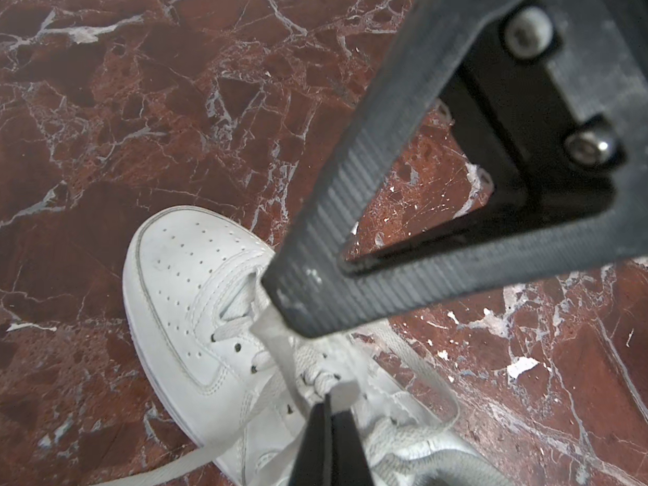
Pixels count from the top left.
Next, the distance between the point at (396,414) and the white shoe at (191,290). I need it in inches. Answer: 4.6 in
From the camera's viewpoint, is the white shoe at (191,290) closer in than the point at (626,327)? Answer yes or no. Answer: yes
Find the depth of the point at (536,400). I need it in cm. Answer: 25.6 cm
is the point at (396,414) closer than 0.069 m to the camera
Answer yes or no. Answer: no
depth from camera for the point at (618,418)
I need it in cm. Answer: 26.0 cm
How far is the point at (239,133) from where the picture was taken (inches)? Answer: 11.9 in
